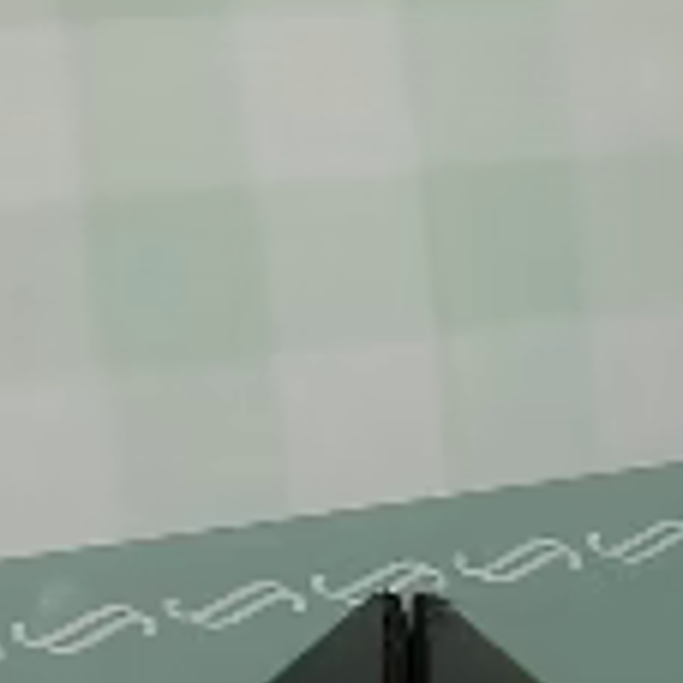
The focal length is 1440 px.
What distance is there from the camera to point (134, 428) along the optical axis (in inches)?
13.34

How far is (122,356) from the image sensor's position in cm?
33.8

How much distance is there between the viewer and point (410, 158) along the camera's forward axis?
348 mm

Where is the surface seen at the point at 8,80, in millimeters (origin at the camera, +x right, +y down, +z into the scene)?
(-74, -58, 331)

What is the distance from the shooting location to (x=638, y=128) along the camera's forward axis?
0.36 metres

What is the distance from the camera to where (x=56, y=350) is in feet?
1.10

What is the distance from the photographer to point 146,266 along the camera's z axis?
0.34 meters

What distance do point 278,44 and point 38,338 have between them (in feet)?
0.29

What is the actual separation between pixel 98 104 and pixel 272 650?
0.440ft

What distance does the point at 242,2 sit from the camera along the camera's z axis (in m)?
0.34

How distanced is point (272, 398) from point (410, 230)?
5.2cm

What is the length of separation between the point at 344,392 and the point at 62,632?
0.284 ft

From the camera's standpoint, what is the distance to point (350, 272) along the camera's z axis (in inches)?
13.65

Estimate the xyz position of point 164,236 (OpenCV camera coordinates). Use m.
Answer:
(-0.041, -0.024, 0.339)

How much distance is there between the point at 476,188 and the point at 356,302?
0.133 feet

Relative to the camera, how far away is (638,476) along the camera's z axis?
0.36 m

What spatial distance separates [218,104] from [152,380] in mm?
66

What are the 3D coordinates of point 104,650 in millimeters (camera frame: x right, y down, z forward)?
(-56, 73, 338)
